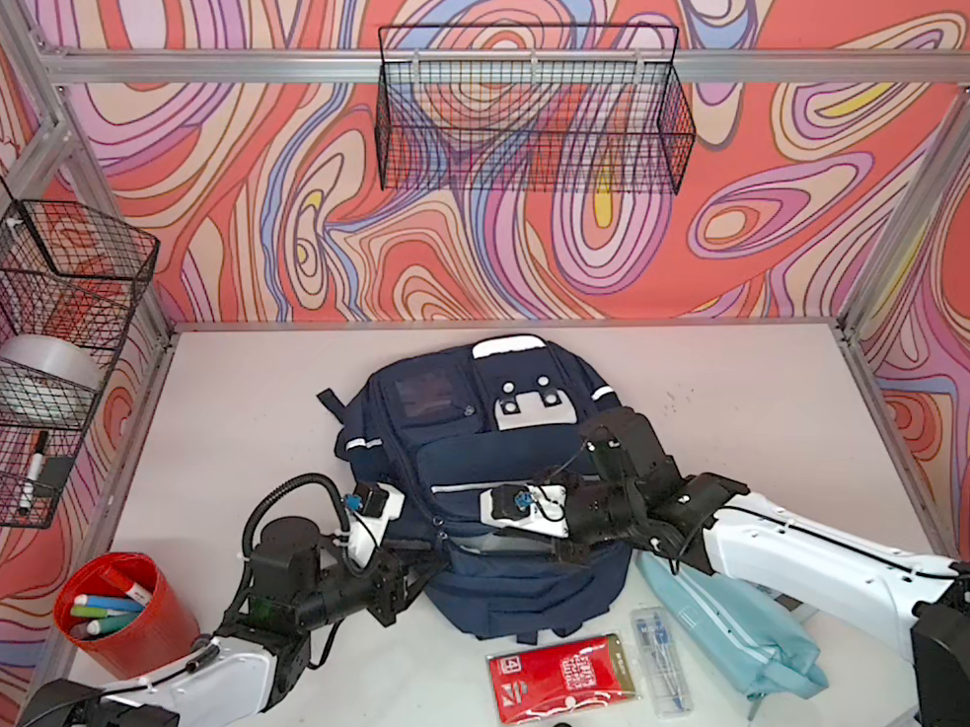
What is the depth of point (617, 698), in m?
0.837
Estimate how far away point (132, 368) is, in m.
1.191
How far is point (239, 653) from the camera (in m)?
0.613
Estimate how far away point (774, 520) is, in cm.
58.2
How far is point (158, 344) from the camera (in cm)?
126.4
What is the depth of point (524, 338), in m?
1.116
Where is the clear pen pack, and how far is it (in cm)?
(654, 634), 88.5 cm
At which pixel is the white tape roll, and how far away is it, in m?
(80, 361), 0.758 m
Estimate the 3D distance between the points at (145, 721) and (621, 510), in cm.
44.2
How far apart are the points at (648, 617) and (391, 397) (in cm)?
45.1
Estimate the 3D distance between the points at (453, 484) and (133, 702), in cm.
45.2
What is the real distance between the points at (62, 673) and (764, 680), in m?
0.826
